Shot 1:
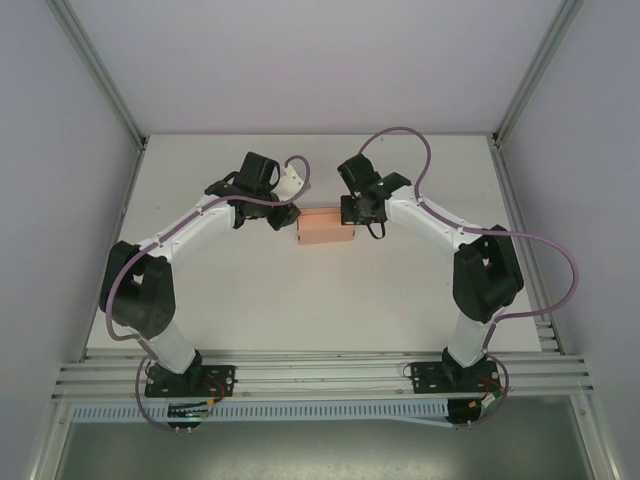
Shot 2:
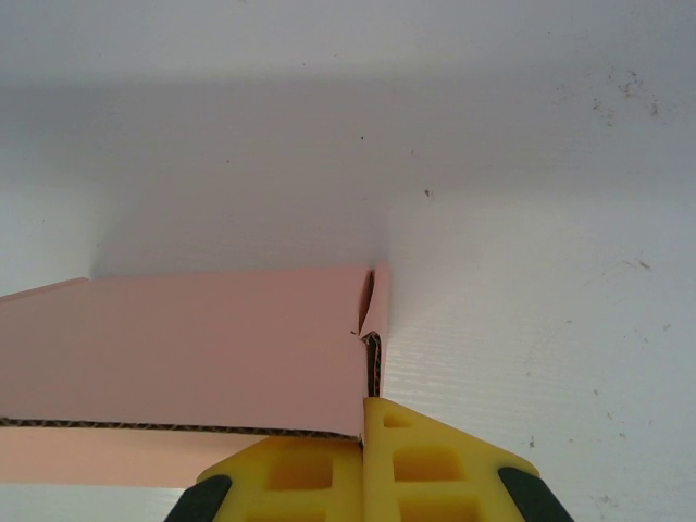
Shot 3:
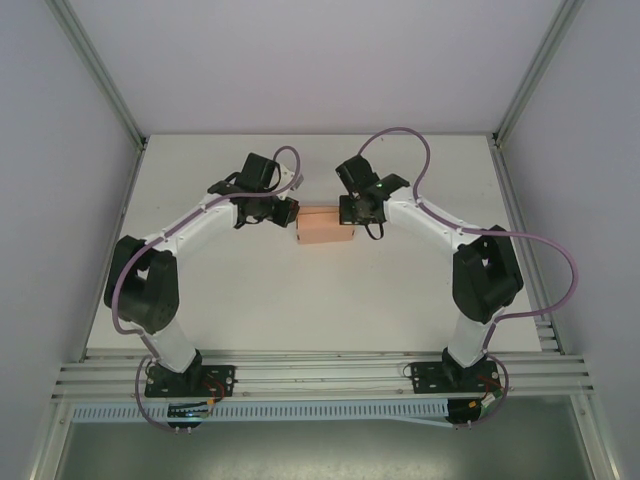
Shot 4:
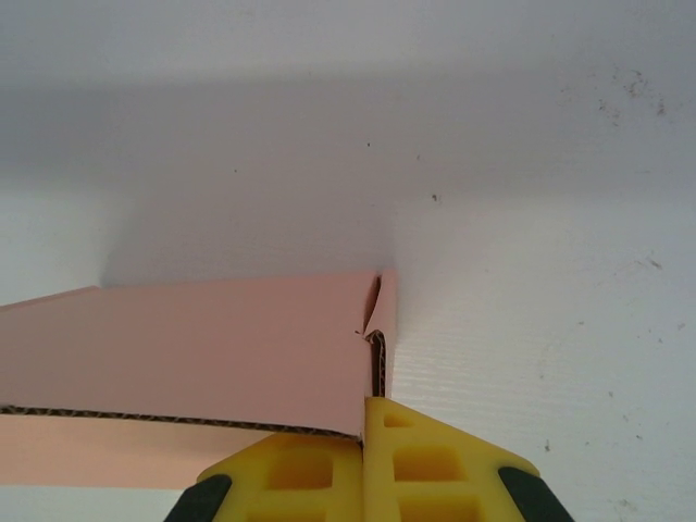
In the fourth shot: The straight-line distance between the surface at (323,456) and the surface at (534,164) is 16.9 centimeters.
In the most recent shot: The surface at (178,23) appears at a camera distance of 21.3 centimeters.
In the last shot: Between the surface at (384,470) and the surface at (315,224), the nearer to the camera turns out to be the surface at (384,470).
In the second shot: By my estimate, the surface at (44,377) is 11.6 centimeters from the camera.
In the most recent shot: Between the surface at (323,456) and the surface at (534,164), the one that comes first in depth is the surface at (323,456).
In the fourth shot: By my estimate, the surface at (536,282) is 19.3 centimeters from the camera.
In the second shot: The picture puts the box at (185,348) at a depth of 12.9 centimeters.
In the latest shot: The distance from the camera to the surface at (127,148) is 21.7 centimeters.
